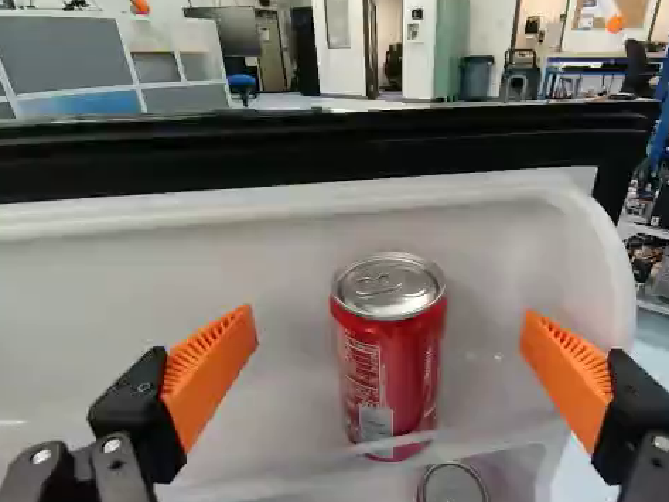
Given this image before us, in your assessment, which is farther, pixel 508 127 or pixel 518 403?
pixel 518 403

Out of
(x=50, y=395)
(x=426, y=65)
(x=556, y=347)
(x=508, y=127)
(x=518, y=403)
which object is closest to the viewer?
(x=556, y=347)

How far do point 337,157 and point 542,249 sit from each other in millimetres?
126

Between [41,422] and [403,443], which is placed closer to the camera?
[403,443]

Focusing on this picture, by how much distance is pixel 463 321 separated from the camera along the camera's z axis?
0.686ft

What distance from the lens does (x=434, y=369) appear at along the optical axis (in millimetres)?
165

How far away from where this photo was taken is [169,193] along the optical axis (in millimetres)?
168

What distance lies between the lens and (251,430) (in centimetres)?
21.0

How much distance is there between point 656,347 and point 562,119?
4.303ft

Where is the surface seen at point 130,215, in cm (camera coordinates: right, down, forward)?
(-8.8, -1.6, 16.5)

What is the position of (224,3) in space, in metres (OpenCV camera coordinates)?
(-2.463, -5.629, 7.975)

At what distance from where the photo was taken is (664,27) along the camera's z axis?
457.5cm

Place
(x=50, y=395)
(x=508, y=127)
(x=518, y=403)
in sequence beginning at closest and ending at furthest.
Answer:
(x=508, y=127) < (x=518, y=403) < (x=50, y=395)

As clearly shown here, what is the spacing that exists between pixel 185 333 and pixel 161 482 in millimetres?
91

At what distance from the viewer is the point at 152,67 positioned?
10.857 ft

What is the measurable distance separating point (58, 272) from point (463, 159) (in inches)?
8.04

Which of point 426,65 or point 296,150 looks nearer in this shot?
point 296,150

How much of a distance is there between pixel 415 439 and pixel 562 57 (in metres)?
5.04

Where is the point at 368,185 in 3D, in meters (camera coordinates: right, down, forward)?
(0.017, -0.032, 0.164)

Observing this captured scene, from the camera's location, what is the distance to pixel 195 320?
200 millimetres

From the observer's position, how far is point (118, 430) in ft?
0.37

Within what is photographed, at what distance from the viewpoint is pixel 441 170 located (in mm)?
163

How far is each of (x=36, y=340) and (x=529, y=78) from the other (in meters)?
4.96
